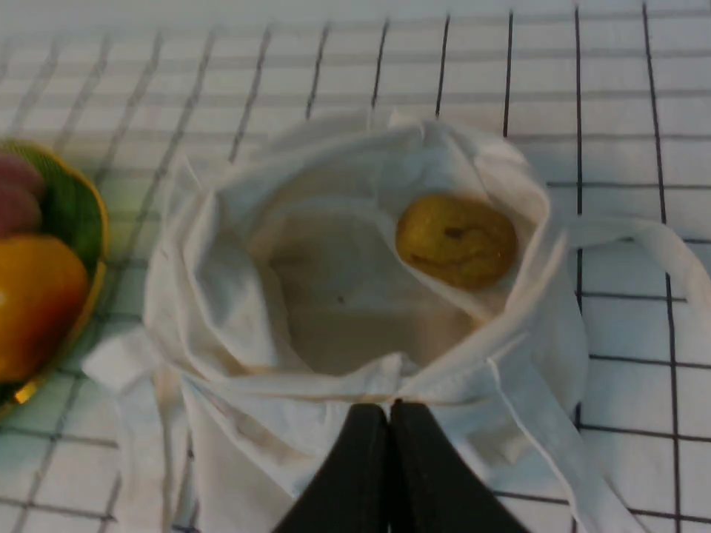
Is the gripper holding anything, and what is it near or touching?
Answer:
The gripper doesn't appear to be holding anything; its dark tip is at the near edge of the white cloth bag.
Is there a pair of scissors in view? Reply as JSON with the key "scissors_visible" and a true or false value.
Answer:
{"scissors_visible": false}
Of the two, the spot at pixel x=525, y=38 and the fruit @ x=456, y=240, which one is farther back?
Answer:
The spot at pixel x=525, y=38.
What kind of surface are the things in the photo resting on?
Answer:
They are on a white tiled surface with dark grid lines.
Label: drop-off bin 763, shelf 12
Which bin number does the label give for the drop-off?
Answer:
Bin 763
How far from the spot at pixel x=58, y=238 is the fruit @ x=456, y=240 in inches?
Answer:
10.5 in.
